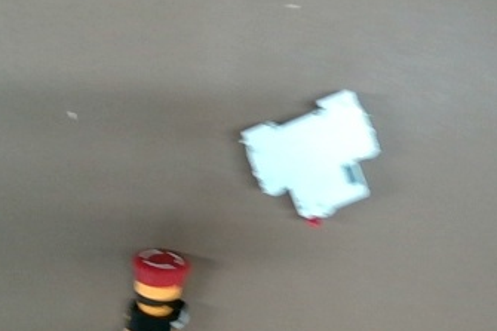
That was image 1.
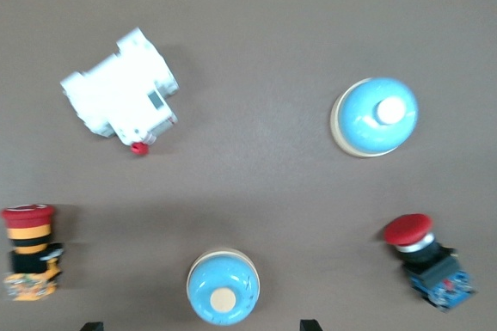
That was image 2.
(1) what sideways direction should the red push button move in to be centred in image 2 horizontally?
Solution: left
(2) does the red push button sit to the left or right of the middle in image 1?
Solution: left
